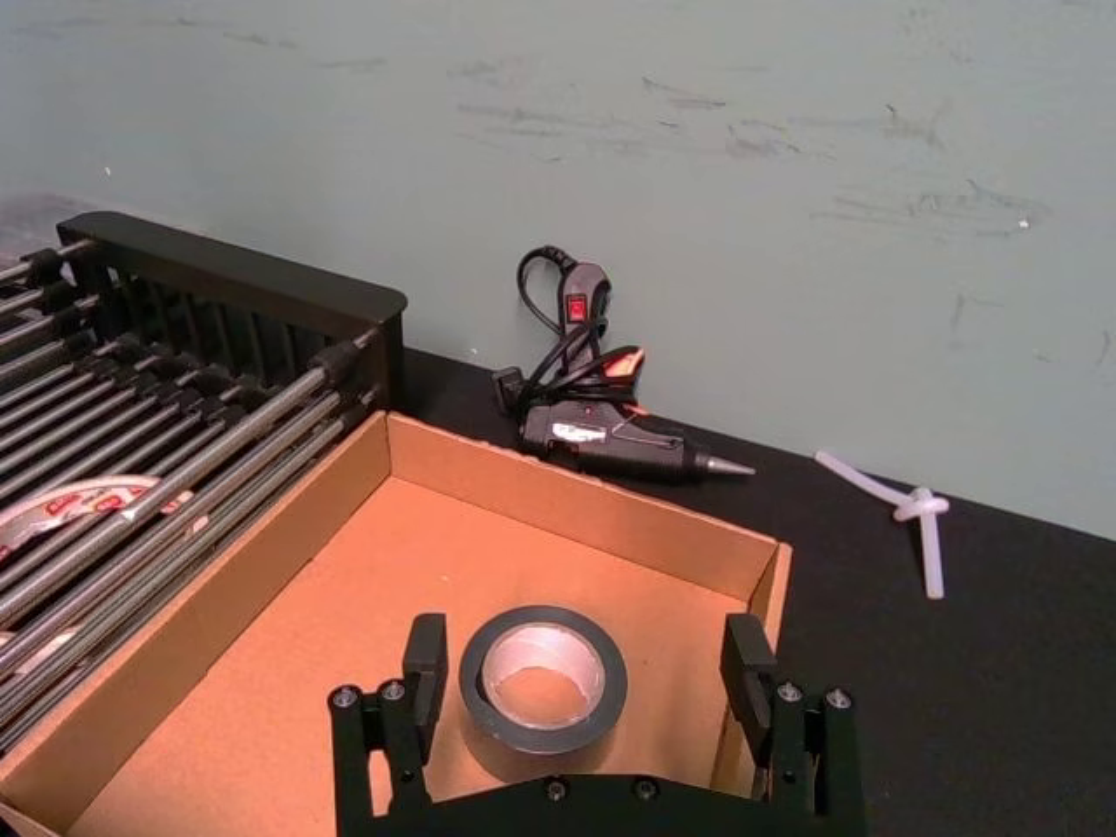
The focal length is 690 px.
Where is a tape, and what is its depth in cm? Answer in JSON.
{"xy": [544, 675], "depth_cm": 27.4}
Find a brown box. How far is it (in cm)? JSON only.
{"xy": [196, 733], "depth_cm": 24.3}
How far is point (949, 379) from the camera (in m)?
0.340
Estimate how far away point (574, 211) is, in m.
0.366
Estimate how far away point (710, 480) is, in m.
0.379
